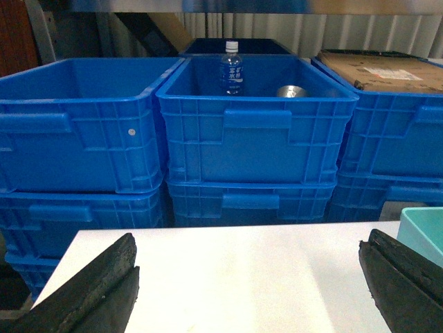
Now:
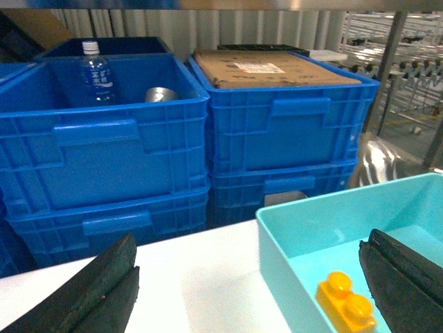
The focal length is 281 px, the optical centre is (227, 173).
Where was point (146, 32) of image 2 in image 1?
[252, 35]
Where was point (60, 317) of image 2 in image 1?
on the gripper
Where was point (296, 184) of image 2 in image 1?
[423, 195]
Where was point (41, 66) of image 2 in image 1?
[189, 60]
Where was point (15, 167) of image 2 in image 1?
[185, 140]
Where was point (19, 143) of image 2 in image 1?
[195, 121]
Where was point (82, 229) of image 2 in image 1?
[221, 201]
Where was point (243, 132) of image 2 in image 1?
[378, 134]
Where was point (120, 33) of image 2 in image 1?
[228, 35]
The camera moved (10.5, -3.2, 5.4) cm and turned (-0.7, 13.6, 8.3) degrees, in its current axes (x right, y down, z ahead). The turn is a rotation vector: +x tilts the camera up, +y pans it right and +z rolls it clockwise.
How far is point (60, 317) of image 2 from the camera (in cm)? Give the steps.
Same point in image 1: it moves with the camera, so can't triangulate
Depth by eye: about 6.3 cm
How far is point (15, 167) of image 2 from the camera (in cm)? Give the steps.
Same point in image 1: (185, 140)
Lens distortion: small
Corrected for the turn = (185, 140) rotated by (0.7, -13.6, -8.3) degrees = (108, 146)
Shift in x = 108 - 15 = 93 px
Pixels from centre = 108 - 227 = -119 px
Depth = (focal length * move right - pixels from centre * move ahead) / shift = (281 * 10.5 - (-119) * 5.4) / 93 = (2950.5 - (-642.6)) / 93 = 3593.1 / 93 = 38.6 cm
